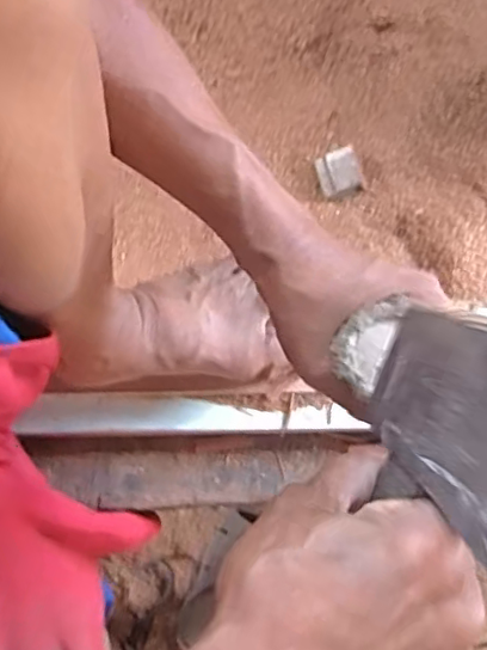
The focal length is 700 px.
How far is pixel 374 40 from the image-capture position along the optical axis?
928 millimetres

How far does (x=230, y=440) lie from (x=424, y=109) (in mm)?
562

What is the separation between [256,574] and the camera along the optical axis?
0.26 m

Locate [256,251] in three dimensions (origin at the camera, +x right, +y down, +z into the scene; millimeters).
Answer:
(6, -39, 375)

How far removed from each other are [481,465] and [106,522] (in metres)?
0.41

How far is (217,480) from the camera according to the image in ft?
2.07

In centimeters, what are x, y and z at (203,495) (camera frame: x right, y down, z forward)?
(-3.7, 15.1, 62.9)

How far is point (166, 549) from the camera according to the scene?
1.17 m

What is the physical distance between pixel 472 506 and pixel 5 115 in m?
0.20

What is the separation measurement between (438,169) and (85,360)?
66.0 centimetres

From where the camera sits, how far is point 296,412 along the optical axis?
60.6 centimetres

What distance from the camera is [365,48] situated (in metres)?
0.93

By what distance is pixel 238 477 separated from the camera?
0.63 metres

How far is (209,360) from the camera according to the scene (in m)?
0.53

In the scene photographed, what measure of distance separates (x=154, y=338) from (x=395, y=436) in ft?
0.84

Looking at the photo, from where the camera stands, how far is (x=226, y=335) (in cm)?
52.9

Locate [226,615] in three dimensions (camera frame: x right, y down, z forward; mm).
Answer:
(-7, 106, 260)
